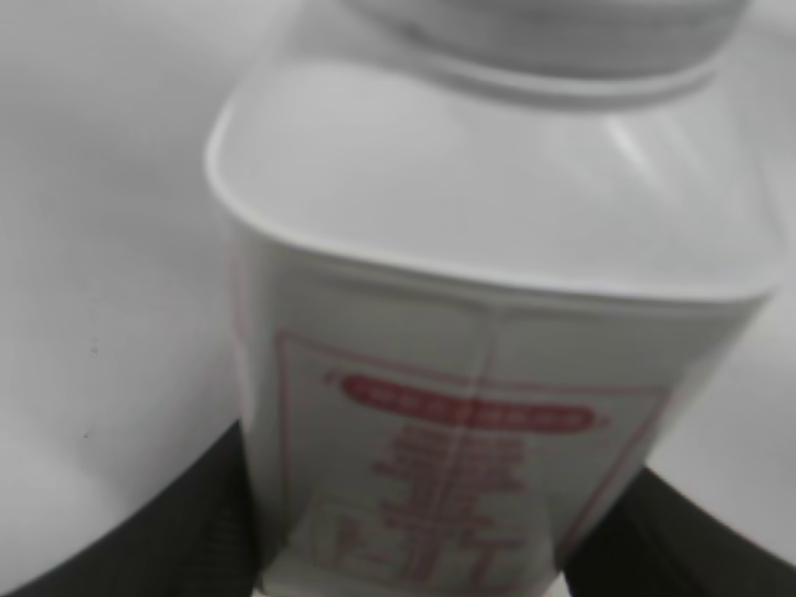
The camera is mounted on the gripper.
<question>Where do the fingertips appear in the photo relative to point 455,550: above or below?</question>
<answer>above</answer>
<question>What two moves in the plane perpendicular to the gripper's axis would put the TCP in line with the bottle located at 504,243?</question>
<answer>2.7cm right / 2.3cm up</answer>
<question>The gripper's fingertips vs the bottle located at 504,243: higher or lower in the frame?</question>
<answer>lower</answer>
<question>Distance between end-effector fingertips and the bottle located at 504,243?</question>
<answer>approximately 7.6cm</answer>
